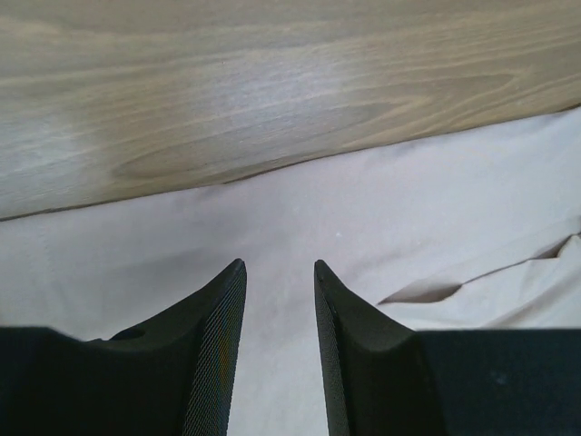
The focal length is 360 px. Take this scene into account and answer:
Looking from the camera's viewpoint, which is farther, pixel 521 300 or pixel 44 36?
pixel 521 300

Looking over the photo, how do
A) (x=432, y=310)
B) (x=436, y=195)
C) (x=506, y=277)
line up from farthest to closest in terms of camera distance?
(x=506, y=277), (x=432, y=310), (x=436, y=195)

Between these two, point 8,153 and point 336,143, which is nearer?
point 8,153

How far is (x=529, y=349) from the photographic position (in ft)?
0.105

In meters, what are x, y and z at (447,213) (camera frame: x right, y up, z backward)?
(0.107, 0.006, -0.245)

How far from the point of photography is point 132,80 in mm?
152

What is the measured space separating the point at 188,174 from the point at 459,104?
178mm

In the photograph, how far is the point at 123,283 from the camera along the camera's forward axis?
16.8cm

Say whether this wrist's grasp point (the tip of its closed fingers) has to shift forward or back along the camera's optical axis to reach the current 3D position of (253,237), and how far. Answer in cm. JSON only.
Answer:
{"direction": "forward", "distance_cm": 4.1}

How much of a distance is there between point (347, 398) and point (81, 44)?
161 millimetres

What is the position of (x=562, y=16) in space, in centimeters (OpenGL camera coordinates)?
(19.3, 14.7, -25.2)

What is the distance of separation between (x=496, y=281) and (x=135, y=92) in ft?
0.936

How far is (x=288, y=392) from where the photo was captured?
0.731ft

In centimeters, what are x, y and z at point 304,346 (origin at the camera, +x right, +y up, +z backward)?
(0.7, -7.7, -22.0)

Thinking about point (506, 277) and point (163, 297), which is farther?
point (506, 277)

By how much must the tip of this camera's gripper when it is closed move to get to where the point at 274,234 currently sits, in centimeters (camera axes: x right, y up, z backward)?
(-0.4, 1.2, -4.6)

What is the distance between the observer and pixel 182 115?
0.534 feet

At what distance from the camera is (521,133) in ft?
0.850

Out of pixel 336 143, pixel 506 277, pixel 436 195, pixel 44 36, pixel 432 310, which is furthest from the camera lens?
pixel 506 277

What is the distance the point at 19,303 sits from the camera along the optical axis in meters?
0.152

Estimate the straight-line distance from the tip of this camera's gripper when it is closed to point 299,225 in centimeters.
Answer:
5.4

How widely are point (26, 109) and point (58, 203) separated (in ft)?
0.127

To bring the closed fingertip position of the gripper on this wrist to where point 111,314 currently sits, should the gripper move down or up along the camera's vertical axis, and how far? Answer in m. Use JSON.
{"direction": "down", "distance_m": 0.025}

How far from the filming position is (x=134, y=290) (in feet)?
0.561

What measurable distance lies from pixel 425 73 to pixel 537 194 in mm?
152

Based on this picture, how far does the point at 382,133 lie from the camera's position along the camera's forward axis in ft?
0.690

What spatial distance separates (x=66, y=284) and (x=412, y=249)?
199 mm
